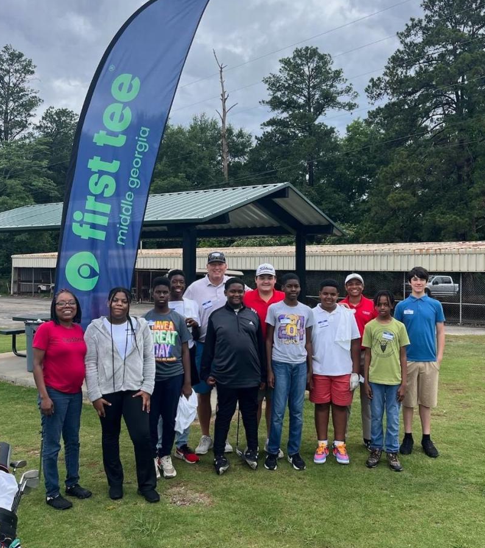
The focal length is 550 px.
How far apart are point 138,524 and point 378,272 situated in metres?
19.8

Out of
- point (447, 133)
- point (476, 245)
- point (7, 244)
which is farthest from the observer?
point (7, 244)

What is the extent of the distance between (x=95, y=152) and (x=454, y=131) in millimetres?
30945

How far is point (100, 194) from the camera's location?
5.65m

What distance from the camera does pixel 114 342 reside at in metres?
3.97

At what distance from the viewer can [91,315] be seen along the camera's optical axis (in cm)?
577

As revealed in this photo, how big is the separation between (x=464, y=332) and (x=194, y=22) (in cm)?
1289

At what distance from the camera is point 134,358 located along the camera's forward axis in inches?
158

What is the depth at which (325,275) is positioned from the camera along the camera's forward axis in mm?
23551

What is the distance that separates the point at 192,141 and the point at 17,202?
15492 millimetres

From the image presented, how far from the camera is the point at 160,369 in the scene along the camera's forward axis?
4.36 m

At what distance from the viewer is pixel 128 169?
5.80m

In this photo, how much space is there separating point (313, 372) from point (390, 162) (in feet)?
114

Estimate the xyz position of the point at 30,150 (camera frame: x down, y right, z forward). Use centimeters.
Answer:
(-1036, -1775, 4606)

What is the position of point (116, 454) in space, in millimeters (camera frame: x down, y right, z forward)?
(1355, -949, 4145)

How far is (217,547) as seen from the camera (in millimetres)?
3408

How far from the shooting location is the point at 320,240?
38.2 metres

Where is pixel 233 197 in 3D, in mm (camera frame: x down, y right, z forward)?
(-1109, -126, 7874)

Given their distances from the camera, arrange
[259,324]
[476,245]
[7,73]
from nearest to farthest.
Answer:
1. [259,324]
2. [476,245]
3. [7,73]

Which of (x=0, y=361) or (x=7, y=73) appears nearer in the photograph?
(x=0, y=361)

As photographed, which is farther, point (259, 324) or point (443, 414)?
point (443, 414)

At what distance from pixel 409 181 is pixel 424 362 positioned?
98.3 feet

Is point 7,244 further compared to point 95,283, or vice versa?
point 7,244
